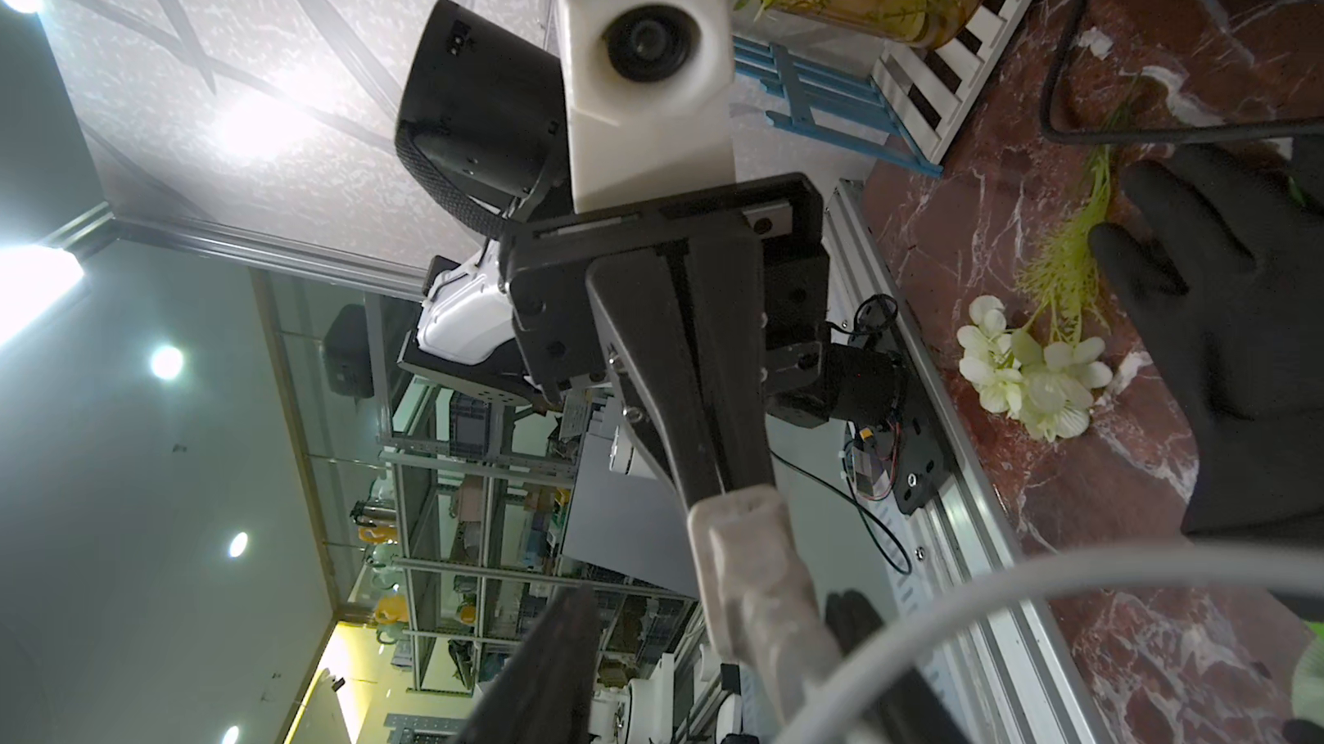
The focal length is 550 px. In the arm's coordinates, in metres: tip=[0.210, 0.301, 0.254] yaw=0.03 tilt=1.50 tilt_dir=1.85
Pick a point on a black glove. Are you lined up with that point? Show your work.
Black glove: pixel (1288, 314)
Where the gripper would land if lowered straight down: right of the picture
Error right in the picture ≈ 0.020 m, after correcting for the viewing angle (in raw pixels, the point is left of the landing spot)
Error up in the picture ≈ 0.124 m
Picture right, in the arm's axes = (cos(yaw), sin(yaw)) = (cos(0.03), sin(0.03)) = (1.000, 0.030)
Picture up, in the arm's axes = (-sin(yaw), cos(yaw)) = (-0.030, 1.000)
Move = error right · picture right + error up · picture up = 0.020 · (1.000, 0.030) + 0.124 · (-0.030, 1.000) = (0.016, 0.125) m
Goal = tip + move = (0.210, 0.301) + (0.016, 0.125) = (0.226, 0.426) m
Length of the move = √(0.016² + 0.125²) = 0.126 m
Lined up (within 0.02 m)? 0.126 ≥ 0.02, so no
